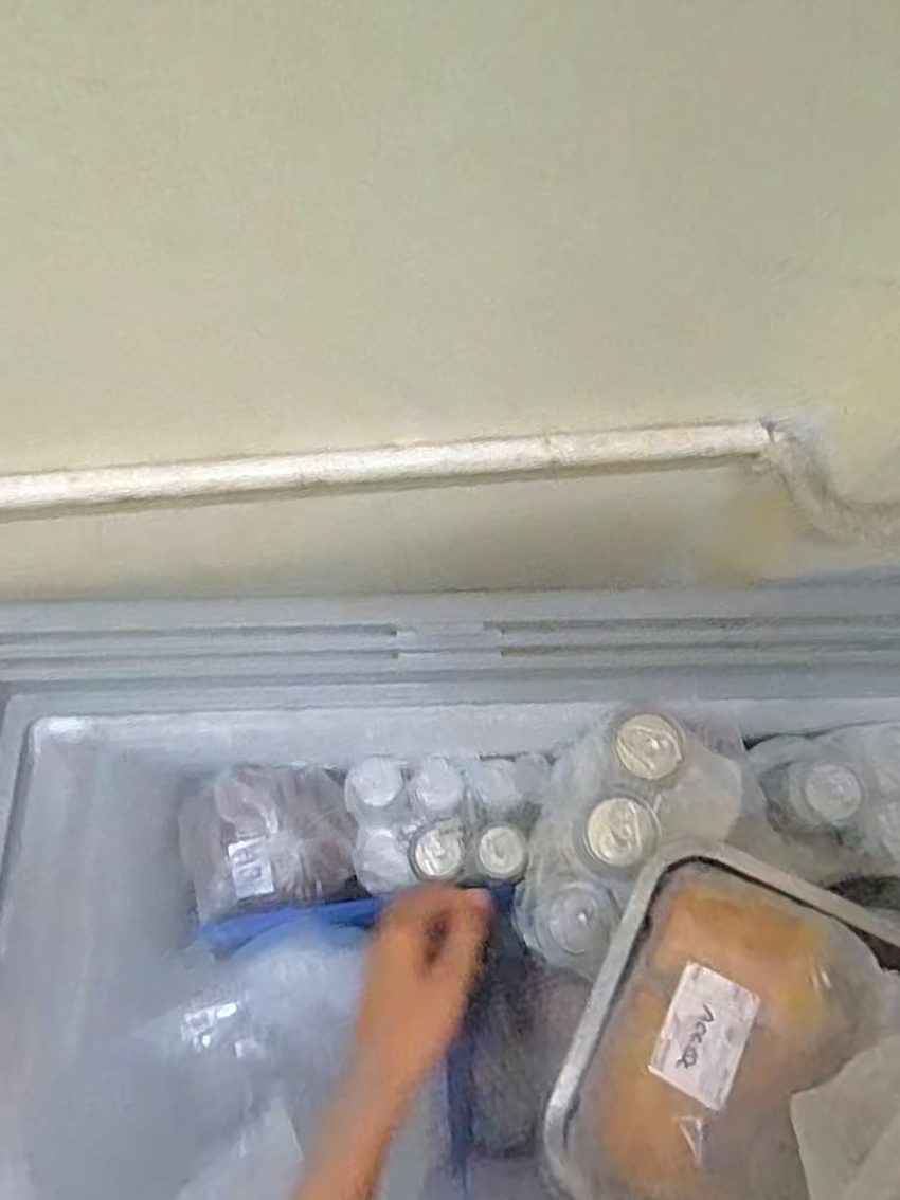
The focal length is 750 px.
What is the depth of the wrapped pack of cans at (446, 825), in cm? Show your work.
Opposite edges: (345, 803), (541, 803)
Actual span ≈ 21.7 cm
Span in the image = 541 − 345 = 196 px
Depth = focal length × actual span ÷ span in the image = 750 × 21.7 ÷ 196 = 83.0 cm
